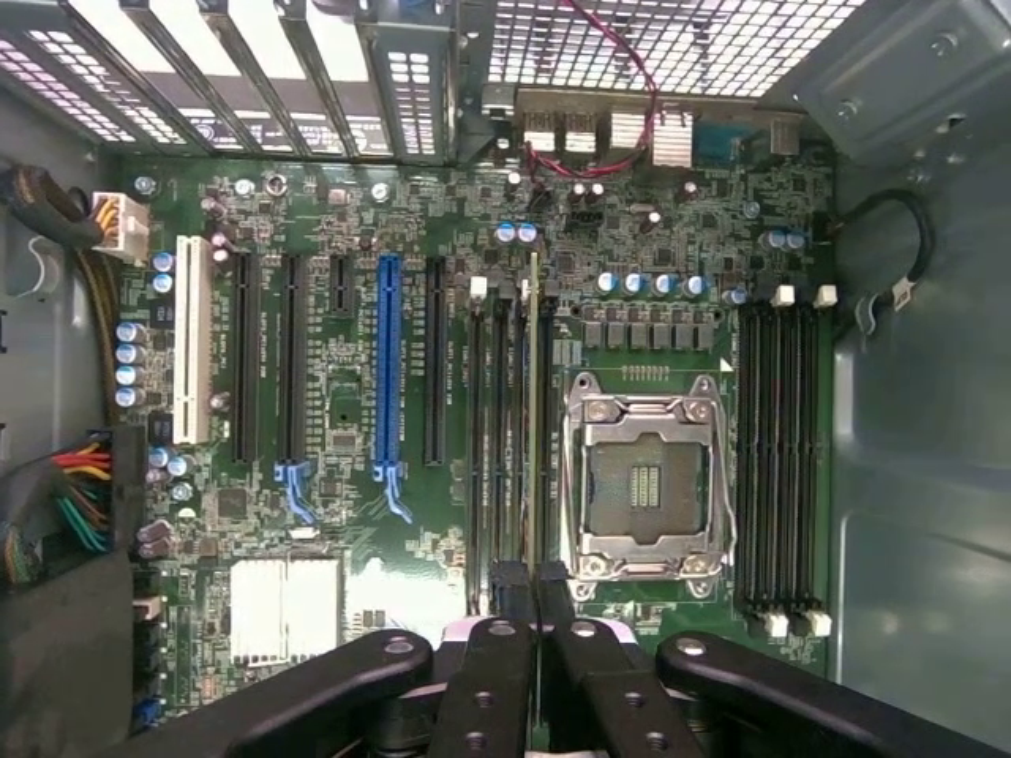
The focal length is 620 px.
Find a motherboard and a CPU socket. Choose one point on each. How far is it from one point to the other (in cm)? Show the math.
Motherboard: pixel (408, 378), depth ≈ 27.6 cm
CPU socket: pixel (643, 461), depth ≈ 28.3 cm
Difference across the image ≈ 11.2 cm
Depth difference = 28.3 - 27.6 = 0.7 cm
Total distance = √(difference across the image² + depth difference²) = √(11.2² + 0.7²) = 11.2 cm
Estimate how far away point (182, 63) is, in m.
0.193
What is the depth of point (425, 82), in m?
0.201
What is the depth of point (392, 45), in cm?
17.8
